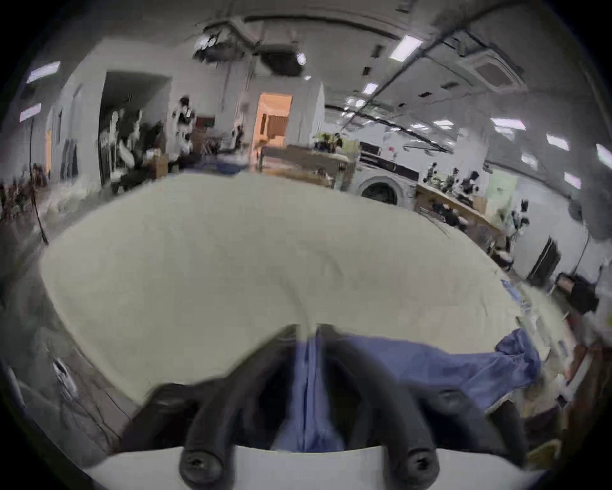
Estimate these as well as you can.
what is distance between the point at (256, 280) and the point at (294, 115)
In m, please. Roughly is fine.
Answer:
Roughly 6.42 metres.
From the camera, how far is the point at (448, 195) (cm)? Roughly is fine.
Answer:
It's about 420 centimetres away.
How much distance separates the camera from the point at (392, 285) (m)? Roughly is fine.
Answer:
I'd estimate 0.37 metres.
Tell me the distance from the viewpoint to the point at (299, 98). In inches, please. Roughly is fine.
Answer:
183 inches from the camera.
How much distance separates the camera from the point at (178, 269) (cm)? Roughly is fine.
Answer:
It's 26 centimetres away.
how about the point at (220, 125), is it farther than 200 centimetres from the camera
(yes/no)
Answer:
Yes.
